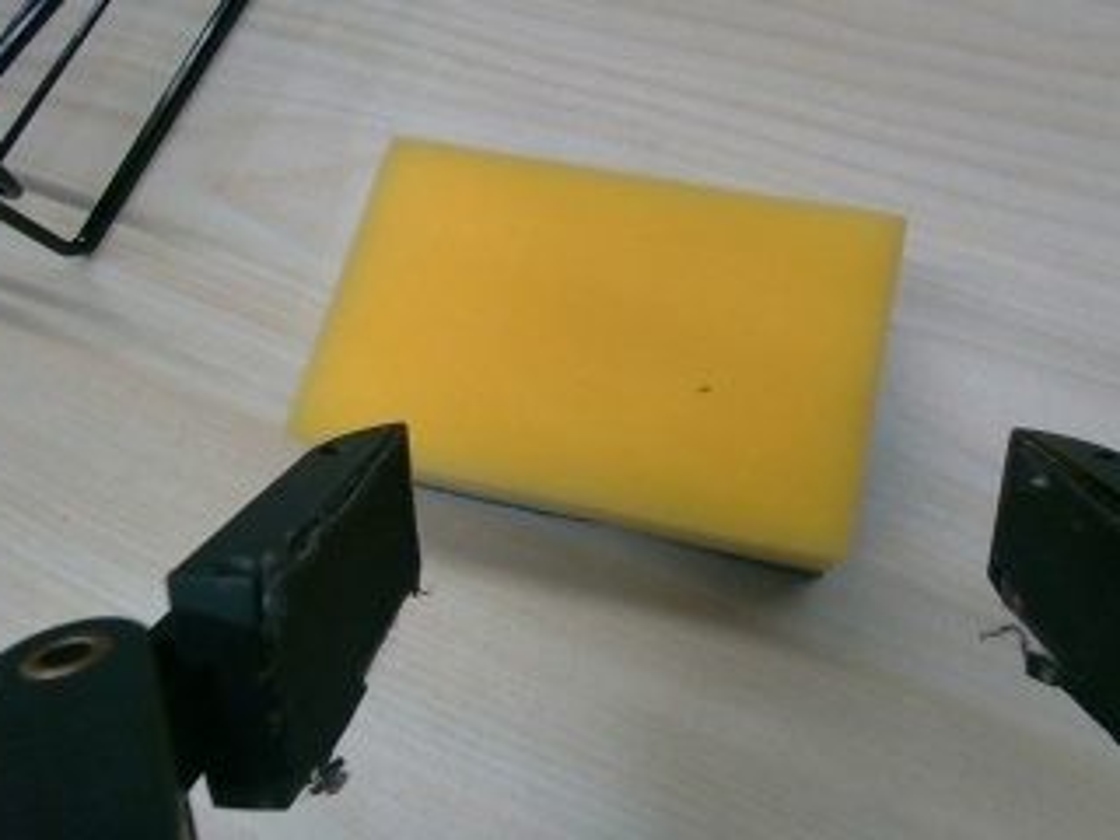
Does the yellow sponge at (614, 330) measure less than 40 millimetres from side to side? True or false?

False

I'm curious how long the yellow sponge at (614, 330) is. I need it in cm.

Around 10.7 centimetres

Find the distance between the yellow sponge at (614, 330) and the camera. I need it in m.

Around 0.146 metres

